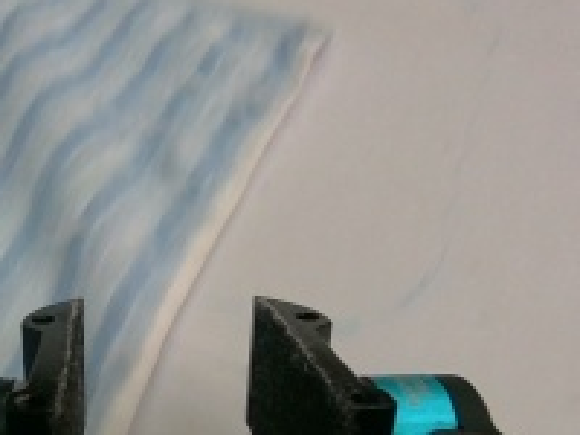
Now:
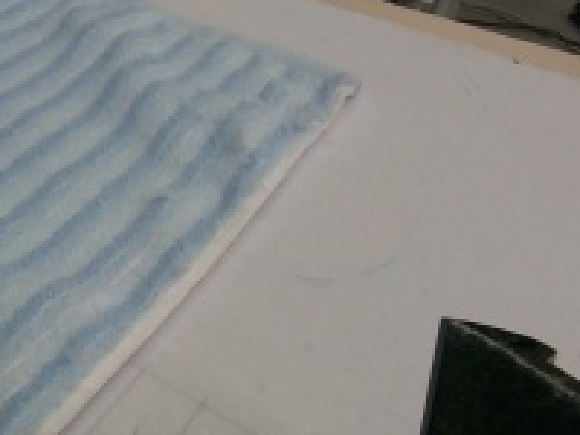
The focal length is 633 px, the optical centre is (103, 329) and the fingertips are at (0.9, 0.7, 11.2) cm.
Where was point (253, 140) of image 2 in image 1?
[194, 149]
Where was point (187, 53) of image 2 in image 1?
[101, 22]
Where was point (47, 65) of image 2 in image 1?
out of view
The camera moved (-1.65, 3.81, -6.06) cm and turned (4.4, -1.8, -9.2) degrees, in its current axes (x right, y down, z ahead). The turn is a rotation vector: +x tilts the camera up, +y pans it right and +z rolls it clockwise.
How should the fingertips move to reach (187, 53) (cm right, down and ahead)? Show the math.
Same point in image 1: (101, 22)
Lens distortion: small
Corrected for the turn = (101, 22) rotated by (-4.4, 1.8, 9.2) degrees = (164, 84)
Disparity in y = 84 - 53 = 31 px
Pixels from centre = 84 - 329 = -245 px
Depth = (focal length × move down - pixels from centre × move ahead) / disparity = (633 × 3.81 - (-245) × (-6.06)) / 31 = (2411.73 - 1484.7) / 31 = 927.03 / 31 = 29.9 cm
Right of the camera = (x - centre x) × depth / focal length = (187 - 103) × 29.9 / 633 = 4.0 cm
Down from the camera = (y - centre y) × depth / focal length = (53 - 329) × 29.9 / 633 = -13.0 cm
From the fingertips = (right, down, depth) - fingertips = (4.0, -13.0, 29.9) - (0.9, 0.7, 11.2) = (3.1, -13.7, 18.7) cm
Between the fingers? no
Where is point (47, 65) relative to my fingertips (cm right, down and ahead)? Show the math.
Same point in image 1: out of view, so can't triangulate
Depth ≈ 29.3 cm
Right of the camera = (x - centre x) × depth / focal length = (47 - 103) × 29.3 / 633 = -2.6 cm
Down from the camera = (y - centre y) × depth / focal length = (65 - 329) × 29.3 / 633 = -12.2 cm
From the fingertips = (right, down, depth) - fingertips = (-2.6, -12.2, 29.3) - (0.9, 0.7, 11.2) = (-3.5, -12.9, 18.1) cm
Between the fingers? no
